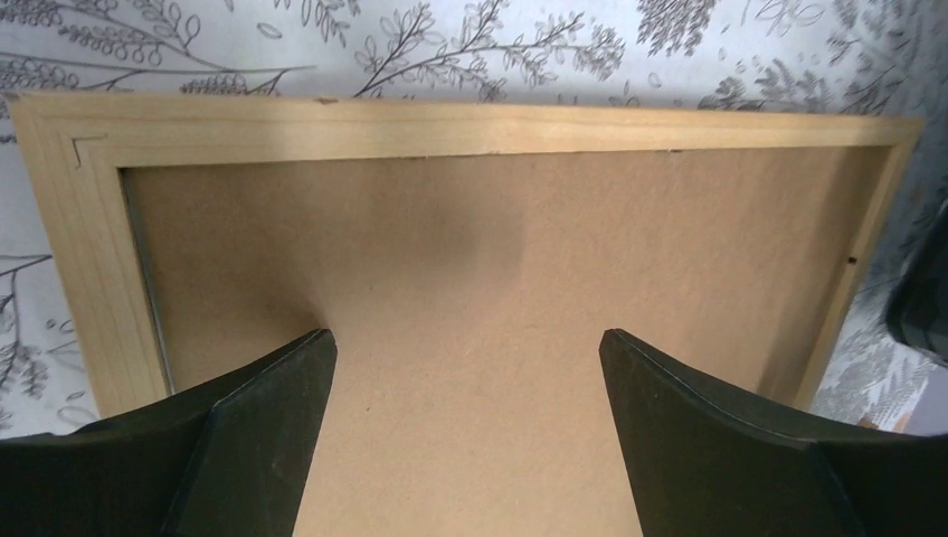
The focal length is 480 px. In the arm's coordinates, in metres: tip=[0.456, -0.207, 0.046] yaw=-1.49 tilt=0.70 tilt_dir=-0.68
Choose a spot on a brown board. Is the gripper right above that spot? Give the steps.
Brown board: at (468, 262)
Where the gripper would land: (431, 301)
Gap right in the picture ≈ 0.015 m
Gap up in the picture ≈ 0.013 m
Picture right, in the arm's axes = (cos(yaw), sin(yaw)) = (cos(-1.49), sin(-1.49)) = (0.081, -0.997)
Picture up, in the arm's axes = (-sin(yaw), cos(yaw)) = (0.997, 0.081)
Move = gap right × picture right + gap up × picture up = 0.015 × (0.081, -0.997) + 0.013 × (0.997, 0.081) = (0.014, -0.014) m
Goal = tip + move = (0.456, -0.207) + (0.014, -0.014) = (0.470, -0.221) m
Distance to move = √(0.014² + (-0.014)²) = 0.01980 m
Lined up (within 0.02 m)? 0.01980 < 0.02, so yes
